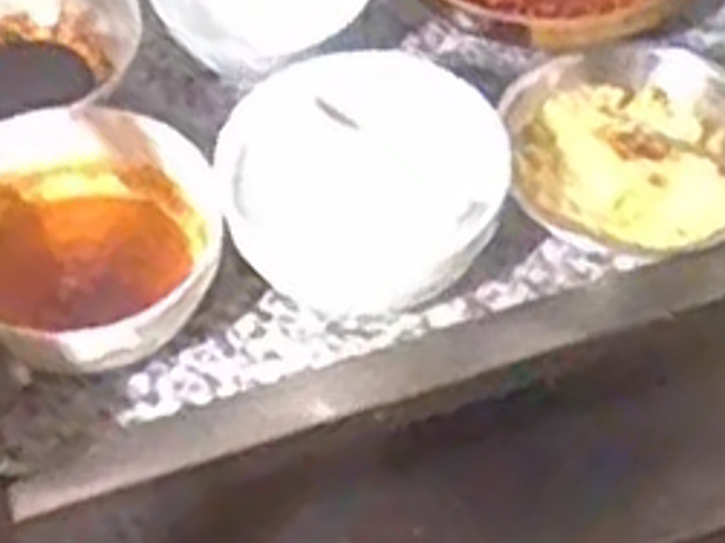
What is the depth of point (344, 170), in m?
0.895
